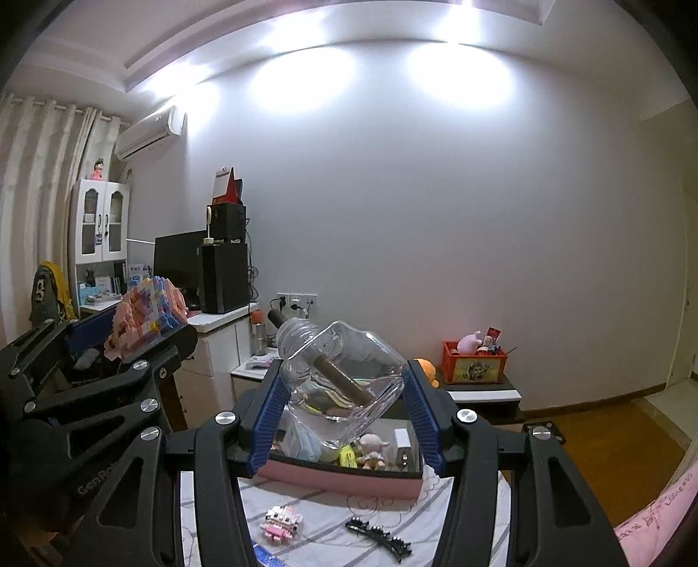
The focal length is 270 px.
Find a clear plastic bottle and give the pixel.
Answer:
(345, 371)

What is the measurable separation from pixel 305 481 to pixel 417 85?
6.037 ft

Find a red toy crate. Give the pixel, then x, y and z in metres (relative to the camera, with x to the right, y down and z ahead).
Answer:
(473, 364), at (0.642, 0.324, 1.192)

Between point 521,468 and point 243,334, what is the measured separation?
1.47 m

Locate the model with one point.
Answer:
[146, 312]

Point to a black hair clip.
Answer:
(380,539)

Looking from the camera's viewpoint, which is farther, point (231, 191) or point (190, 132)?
point (190, 132)

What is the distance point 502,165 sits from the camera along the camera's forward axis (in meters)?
1.19

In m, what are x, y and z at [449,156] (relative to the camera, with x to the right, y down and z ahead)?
(0.581, -0.785, 1.248)

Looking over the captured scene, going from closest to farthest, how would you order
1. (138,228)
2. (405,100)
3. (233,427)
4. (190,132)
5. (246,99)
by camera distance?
1. (233,427)
2. (405,100)
3. (246,99)
4. (190,132)
5. (138,228)

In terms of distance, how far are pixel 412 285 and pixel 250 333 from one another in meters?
0.93

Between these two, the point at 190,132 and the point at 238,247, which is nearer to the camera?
the point at 238,247

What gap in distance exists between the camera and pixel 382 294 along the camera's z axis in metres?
1.44

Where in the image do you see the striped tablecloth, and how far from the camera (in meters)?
(332, 515), 0.268 meters

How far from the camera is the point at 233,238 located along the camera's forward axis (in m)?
1.32

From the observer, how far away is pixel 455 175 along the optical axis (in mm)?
1262

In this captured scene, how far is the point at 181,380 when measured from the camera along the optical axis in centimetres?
116.1

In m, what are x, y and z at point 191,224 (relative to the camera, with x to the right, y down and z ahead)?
(-1.058, -0.516, 1.605)

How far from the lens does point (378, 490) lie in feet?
0.97

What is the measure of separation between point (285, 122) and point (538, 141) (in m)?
1.58

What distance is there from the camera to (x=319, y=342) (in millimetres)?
117

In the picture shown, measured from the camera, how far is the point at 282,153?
1.41 meters
